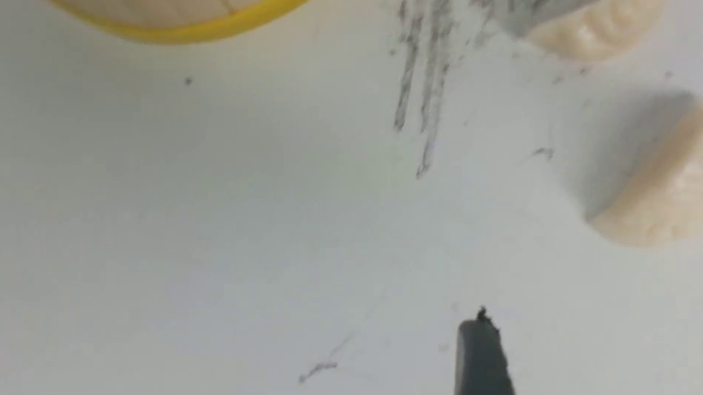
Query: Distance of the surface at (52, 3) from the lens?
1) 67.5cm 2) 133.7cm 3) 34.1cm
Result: 3)
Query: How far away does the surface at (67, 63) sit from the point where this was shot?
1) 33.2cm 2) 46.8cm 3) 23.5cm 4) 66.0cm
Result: 1)
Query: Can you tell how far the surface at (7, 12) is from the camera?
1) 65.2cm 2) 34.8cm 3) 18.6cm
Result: 2)
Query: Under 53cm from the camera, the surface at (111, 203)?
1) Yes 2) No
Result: 1)
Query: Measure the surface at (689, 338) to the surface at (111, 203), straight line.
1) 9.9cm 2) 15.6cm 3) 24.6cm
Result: 3)
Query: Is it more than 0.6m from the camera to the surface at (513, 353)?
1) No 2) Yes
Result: 1)
